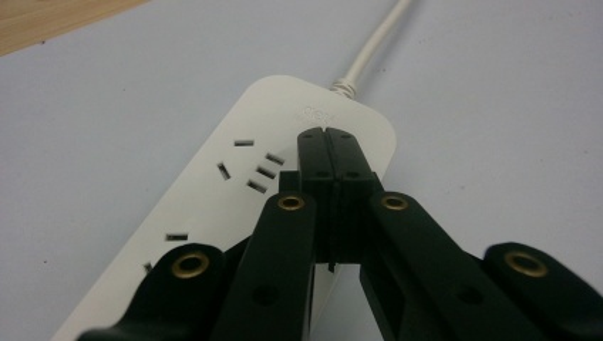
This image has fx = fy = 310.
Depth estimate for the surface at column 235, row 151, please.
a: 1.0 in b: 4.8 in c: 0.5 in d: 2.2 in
b
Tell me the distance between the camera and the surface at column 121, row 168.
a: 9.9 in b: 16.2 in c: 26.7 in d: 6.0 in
d
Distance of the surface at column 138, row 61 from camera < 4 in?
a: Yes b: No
b
